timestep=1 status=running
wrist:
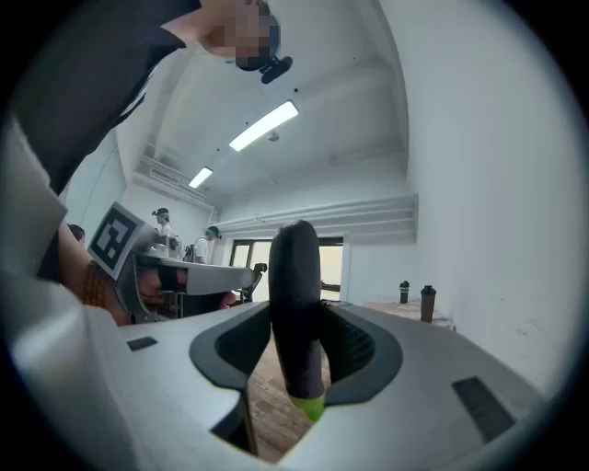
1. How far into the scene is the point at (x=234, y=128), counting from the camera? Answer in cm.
It's about 211 centimetres away.
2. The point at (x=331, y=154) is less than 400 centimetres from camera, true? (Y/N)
Y
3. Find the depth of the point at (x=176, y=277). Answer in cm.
Approximately 11 centimetres.
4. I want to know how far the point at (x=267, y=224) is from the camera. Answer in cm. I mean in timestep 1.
318 centimetres or so.
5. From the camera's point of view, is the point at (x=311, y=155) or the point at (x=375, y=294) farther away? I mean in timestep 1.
I think the point at (x=311, y=155).
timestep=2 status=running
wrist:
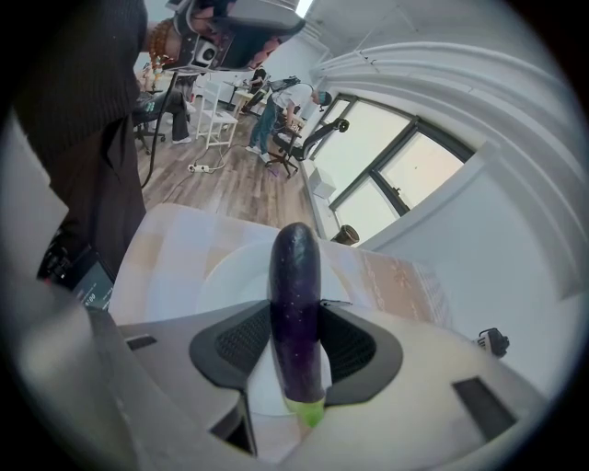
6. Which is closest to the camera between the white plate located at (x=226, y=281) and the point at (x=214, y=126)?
Should be the white plate located at (x=226, y=281).
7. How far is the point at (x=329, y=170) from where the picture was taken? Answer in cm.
About 252 centimetres.
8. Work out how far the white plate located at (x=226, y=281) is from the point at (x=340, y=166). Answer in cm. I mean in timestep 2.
~257 centimetres
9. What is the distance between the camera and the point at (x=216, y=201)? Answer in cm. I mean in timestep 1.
447 centimetres or so.
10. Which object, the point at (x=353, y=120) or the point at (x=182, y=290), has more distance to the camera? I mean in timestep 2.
The point at (x=353, y=120), by depth.
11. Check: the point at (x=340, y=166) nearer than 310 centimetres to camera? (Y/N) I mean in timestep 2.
Y
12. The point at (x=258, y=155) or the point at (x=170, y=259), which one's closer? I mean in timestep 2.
The point at (x=170, y=259), I think.
